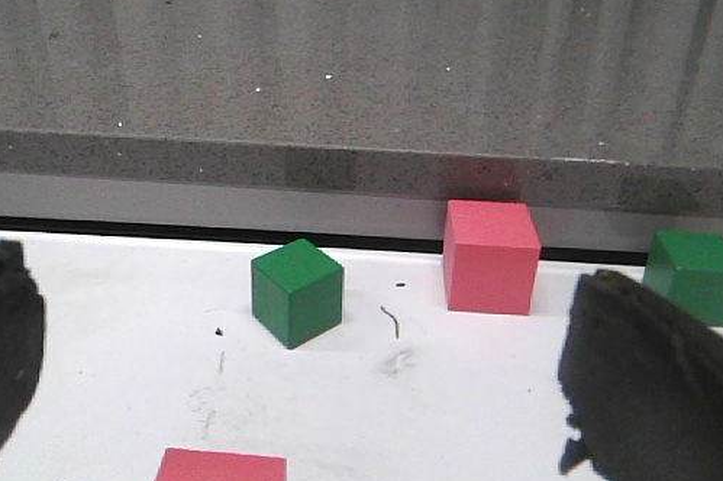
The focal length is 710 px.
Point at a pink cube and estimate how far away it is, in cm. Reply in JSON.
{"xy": [490, 236], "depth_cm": 50.8}
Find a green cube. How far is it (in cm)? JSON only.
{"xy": [297, 283], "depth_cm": 47.4}
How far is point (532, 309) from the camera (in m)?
0.530
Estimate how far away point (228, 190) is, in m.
0.585
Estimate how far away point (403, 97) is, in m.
0.647
